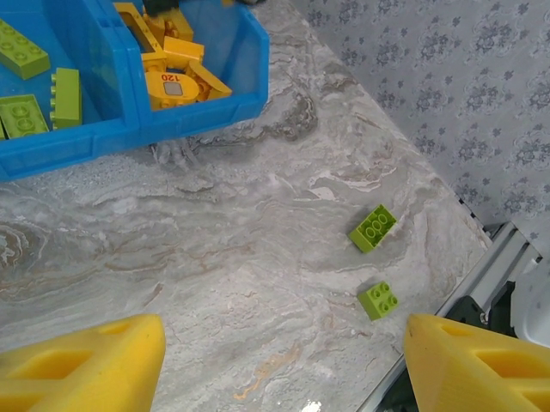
Operator: After a 440 millimetres push forward along its pointing axis, is the end effector still shy of the lime green brick at (21,56)? Reply YES or NO.
Robot: NO.
Operator: How far do you have to raise or lower the gripper, in its own frame, to point straight at the lime green brick at (21,56)? Roughly is fine. Say it as you would aloud.
Robot: Up by sixty-four millimetres.
Operator: Horizontal alignment with the lime green brick at (21,56) requires moving which way, left or right?
Robot: Left.
